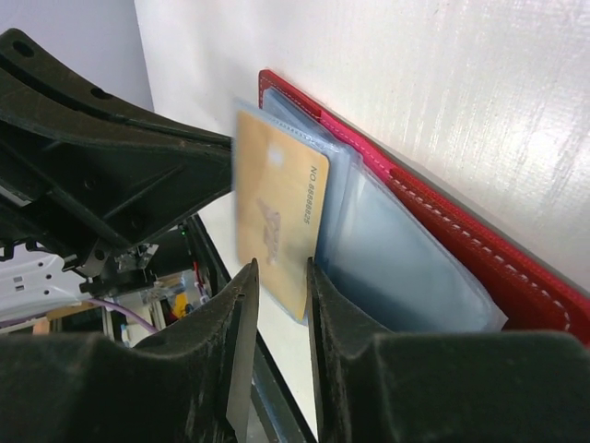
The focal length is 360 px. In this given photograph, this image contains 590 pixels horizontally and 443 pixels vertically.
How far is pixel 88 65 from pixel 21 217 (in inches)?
21.91

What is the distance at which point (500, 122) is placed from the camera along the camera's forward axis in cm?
7.4

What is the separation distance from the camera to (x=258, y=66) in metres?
0.18

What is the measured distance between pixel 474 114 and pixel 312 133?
57 mm

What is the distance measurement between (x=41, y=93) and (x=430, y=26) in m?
0.16

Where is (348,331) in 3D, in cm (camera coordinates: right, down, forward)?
(1.1, 2.4, 8.0)

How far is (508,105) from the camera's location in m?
0.07

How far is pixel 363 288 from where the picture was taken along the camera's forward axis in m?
0.13

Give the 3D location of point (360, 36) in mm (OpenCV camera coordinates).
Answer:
(19, -55, 106)

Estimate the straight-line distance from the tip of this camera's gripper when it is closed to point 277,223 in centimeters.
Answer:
2.1

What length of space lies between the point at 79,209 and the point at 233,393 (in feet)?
0.42

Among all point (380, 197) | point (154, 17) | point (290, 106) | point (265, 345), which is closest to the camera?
point (380, 197)

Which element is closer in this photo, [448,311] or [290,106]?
[448,311]

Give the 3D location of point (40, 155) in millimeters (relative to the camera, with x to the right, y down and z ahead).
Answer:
(-110, -29, 153)

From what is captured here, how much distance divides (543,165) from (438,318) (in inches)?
1.87

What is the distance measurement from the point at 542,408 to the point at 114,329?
2.71 meters

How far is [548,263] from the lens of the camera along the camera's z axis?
71mm

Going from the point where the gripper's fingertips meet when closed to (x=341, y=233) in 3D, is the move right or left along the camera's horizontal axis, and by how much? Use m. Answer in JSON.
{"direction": "right", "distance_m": 0.022}

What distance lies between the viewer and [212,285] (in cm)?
46.5

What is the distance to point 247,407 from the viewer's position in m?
0.12

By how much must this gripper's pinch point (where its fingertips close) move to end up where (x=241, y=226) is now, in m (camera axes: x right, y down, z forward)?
(-0.022, -0.018, 0.037)

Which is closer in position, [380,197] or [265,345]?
[380,197]

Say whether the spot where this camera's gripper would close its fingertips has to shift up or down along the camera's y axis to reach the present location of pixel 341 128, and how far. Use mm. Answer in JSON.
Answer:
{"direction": "up", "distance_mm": 51}

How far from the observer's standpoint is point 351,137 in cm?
11.5

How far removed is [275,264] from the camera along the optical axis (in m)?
0.17

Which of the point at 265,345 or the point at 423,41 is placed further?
the point at 265,345

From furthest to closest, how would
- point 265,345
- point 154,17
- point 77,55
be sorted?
point 77,55 → point 154,17 → point 265,345
